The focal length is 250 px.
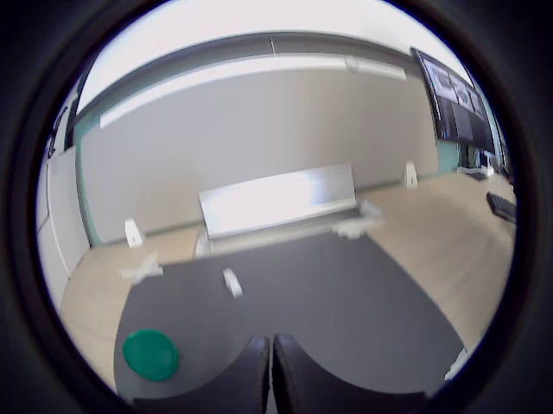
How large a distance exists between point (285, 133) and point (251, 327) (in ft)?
1.153

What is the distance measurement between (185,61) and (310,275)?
1.548ft

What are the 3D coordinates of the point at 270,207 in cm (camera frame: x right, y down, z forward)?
(-1.6, -1.3, 48.3)

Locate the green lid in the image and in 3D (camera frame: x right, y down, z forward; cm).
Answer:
[150, 353], at (-14.3, 15.6, 17.6)

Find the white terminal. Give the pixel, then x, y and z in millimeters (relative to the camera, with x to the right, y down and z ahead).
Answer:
(232, 283), at (-56, 84, 284)

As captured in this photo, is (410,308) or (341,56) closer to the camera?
(410,308)

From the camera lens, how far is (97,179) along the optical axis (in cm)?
39.1

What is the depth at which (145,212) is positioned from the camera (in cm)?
45.3

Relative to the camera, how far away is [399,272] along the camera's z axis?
26.5cm

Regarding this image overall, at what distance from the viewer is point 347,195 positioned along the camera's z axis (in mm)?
499

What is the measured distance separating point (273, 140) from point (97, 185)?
437 millimetres

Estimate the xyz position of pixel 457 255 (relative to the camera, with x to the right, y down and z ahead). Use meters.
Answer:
(0.267, 0.063, 0.247)

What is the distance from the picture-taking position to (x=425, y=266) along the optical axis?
0.845ft

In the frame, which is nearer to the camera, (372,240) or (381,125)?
(372,240)

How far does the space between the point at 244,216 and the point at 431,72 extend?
27.87 inches

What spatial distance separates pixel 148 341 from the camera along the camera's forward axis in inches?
7.64

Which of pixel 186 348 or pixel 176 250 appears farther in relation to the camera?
pixel 176 250

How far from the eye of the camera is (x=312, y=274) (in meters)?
0.302

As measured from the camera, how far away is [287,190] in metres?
0.477
